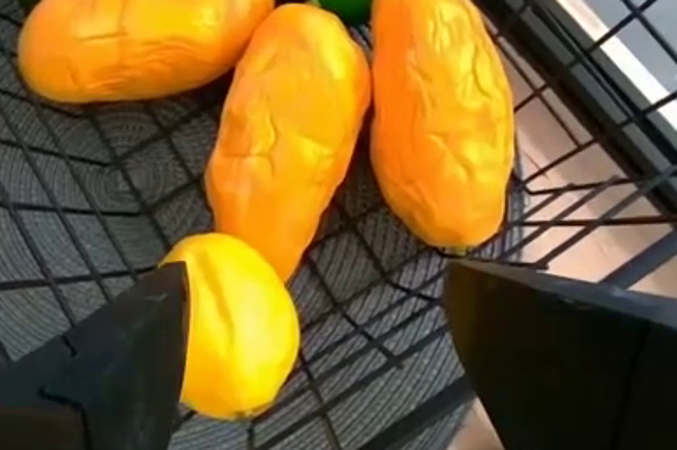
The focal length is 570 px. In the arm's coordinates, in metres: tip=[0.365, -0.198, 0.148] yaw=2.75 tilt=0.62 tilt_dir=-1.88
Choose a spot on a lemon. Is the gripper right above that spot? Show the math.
Lemon: at (242, 340)
Going straight down, the gripper lands at: (309, 313)
Error right in the picture ~ -0.024 m
Error up in the picture ~ -0.011 m
Picture right, in the arm's axes = (cos(yaw), sin(yaw)) = (cos(2.75), sin(2.75)) = (-0.924, 0.382)
Picture up, in the arm's axes = (-sin(yaw), cos(yaw)) = (-0.382, -0.924)
Move = error right * picture right + error up * picture up = -0.024 * (-0.924, 0.382) + (-0.011) * (-0.382, -0.924) = (0.026, 0.001) m
New position = tip + move = (0.365, -0.198) + (0.026, 0.001) = (0.391, -0.197) m
Length of the move = sqrt(0.026**2 + 0.001**2) = 0.026 m
Lined up (within 0.02 m)? 0.026 >= 0.02, so no
